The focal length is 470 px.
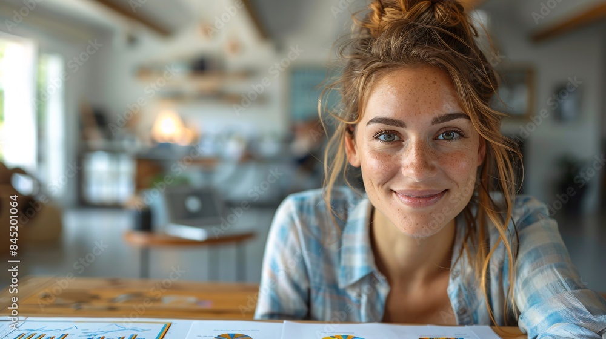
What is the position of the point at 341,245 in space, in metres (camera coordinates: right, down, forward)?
(0.10, 0.19, 1.18)

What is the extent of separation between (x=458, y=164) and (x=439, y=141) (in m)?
0.06

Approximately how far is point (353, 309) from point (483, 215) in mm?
385

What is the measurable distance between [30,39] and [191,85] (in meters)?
2.29

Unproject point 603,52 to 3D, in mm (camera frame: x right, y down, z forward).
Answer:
(4783, -1868, 7426)

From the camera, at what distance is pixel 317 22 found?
23.7 feet

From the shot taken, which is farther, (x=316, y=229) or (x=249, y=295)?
(x=249, y=295)

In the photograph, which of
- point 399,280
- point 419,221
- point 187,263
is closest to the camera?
point 419,221

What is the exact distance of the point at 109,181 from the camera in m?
6.62

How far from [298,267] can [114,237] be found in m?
4.27

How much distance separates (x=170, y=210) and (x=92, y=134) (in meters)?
4.90

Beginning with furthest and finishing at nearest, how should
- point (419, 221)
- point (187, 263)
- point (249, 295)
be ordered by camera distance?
point (187, 263)
point (249, 295)
point (419, 221)

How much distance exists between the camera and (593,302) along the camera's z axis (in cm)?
85

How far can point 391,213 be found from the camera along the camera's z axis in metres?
0.94

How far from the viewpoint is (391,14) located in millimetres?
979

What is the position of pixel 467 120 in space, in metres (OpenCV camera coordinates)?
(0.32, -0.10, 0.91)

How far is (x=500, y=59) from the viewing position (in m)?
1.10

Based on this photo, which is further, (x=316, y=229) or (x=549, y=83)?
(x=549, y=83)

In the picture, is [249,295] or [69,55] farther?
[69,55]

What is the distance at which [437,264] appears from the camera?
115cm

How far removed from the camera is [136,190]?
6547mm

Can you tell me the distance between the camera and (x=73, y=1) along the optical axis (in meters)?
5.77

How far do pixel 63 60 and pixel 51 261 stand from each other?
3.83 meters
